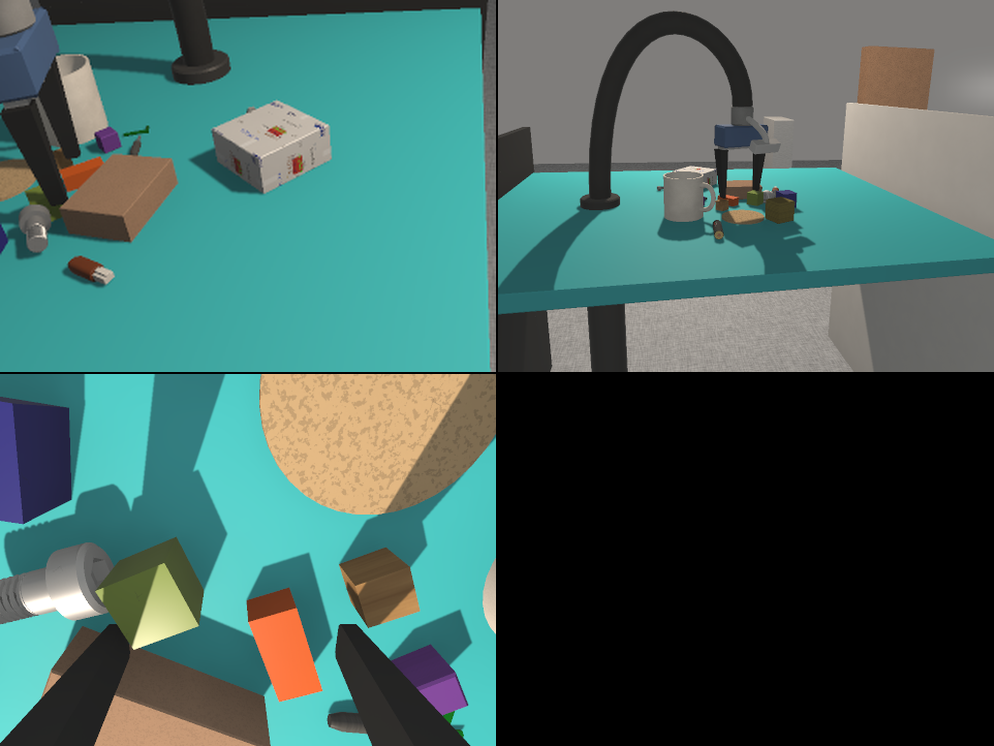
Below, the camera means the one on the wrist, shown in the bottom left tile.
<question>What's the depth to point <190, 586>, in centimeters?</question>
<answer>14.1</answer>
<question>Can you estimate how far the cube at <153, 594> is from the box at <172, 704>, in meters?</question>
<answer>0.058</answer>
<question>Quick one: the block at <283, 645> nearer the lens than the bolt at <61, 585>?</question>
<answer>no</answer>
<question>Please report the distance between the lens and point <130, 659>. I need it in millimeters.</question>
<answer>160</answer>
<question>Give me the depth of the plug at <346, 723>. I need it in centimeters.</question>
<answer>18.5</answer>
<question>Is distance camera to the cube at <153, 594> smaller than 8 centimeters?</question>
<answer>no</answer>
